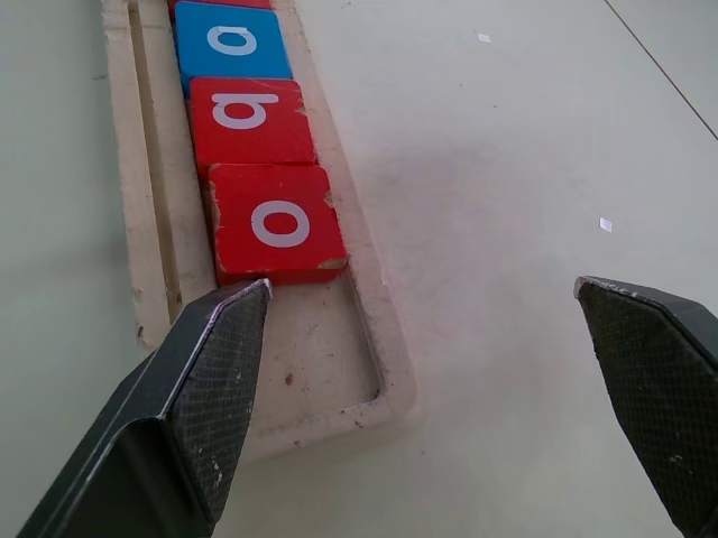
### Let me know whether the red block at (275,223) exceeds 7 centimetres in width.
no

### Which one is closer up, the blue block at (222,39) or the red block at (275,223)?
The red block is closer to the camera.

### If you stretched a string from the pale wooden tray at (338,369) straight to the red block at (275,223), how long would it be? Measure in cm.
Best guess: 3.9 centimetres.

